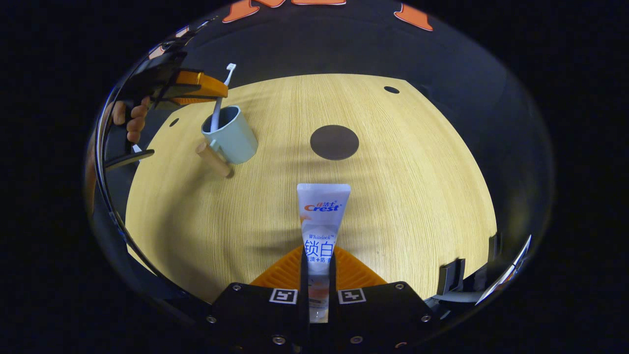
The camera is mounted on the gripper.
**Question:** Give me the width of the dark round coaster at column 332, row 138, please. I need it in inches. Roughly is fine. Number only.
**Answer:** 4

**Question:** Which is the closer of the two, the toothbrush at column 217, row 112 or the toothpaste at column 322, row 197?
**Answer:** toothpaste

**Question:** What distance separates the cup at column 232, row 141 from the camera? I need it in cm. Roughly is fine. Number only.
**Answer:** 23

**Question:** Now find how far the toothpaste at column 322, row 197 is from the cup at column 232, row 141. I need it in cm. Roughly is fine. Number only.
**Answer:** 21

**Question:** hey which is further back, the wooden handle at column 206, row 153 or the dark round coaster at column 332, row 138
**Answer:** dark round coaster

